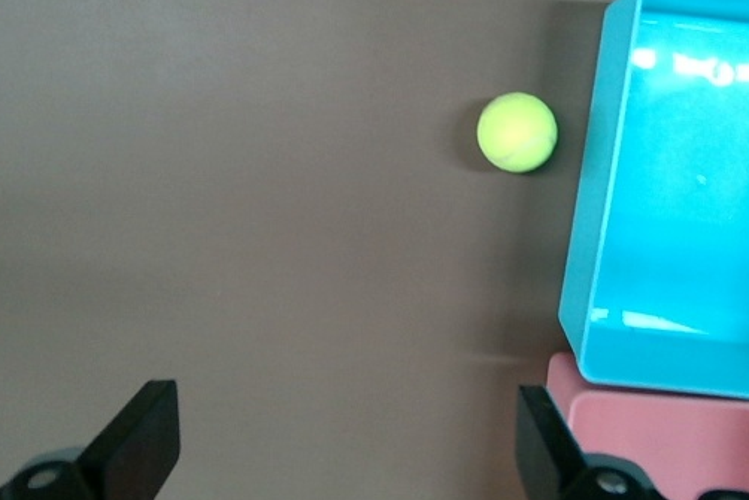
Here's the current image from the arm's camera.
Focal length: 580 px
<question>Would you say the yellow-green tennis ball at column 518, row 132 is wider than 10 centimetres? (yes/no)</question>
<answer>No.</answer>
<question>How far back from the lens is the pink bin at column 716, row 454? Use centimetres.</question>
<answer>56.1 centimetres.</answer>
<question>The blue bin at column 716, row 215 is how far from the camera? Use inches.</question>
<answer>21.0 inches.</answer>
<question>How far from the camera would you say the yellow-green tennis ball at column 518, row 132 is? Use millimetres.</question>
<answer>465 millimetres.</answer>
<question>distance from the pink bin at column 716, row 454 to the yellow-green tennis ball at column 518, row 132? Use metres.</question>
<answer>0.388 metres.</answer>
